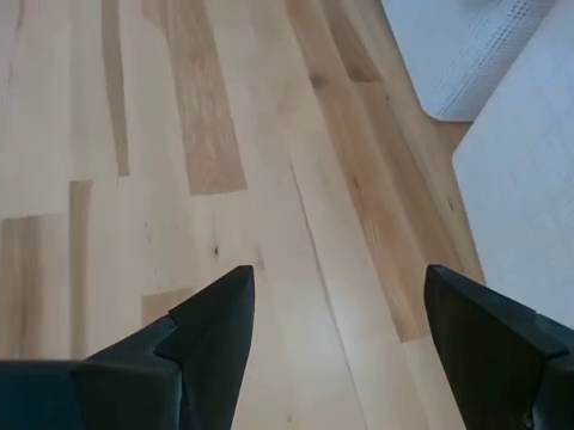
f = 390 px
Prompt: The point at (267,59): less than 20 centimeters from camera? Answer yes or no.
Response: no

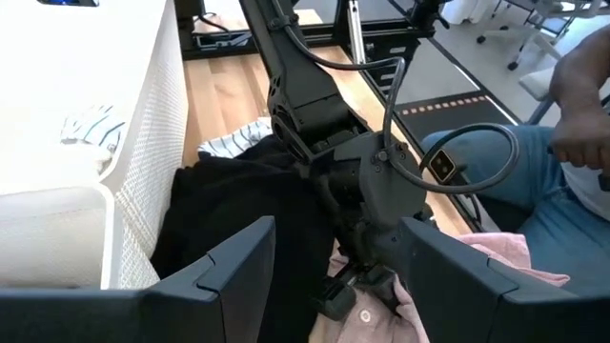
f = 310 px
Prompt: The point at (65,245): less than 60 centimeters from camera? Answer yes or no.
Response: yes

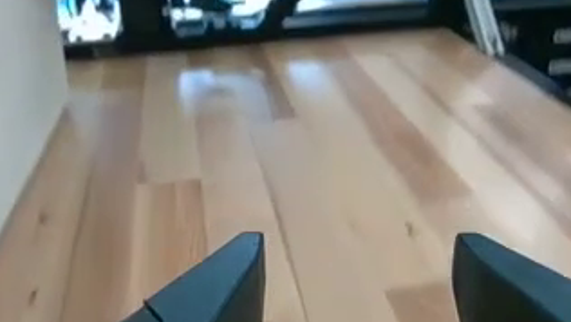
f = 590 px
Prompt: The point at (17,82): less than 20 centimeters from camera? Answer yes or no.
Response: no

